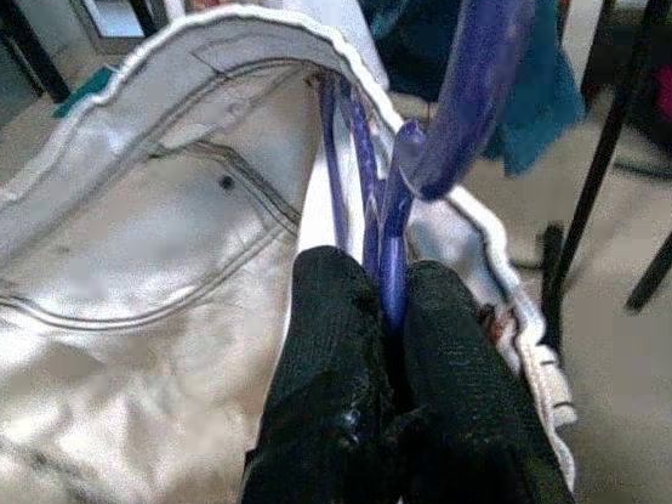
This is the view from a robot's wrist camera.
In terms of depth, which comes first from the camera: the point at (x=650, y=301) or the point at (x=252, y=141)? the point at (x=252, y=141)
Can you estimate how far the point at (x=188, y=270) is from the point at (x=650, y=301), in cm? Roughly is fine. about 90 cm
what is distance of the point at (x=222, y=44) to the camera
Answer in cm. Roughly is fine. about 15 cm
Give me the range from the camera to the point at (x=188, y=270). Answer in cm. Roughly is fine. about 22 cm
